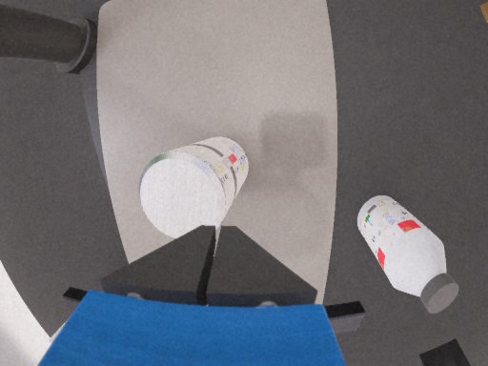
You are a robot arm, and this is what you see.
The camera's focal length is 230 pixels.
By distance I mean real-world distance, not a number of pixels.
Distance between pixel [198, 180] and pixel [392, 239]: 17.0 cm
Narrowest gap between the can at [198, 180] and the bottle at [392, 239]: 14.3 cm
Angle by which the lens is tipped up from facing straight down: 18°
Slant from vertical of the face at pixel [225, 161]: 0°
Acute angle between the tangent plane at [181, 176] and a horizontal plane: 0°
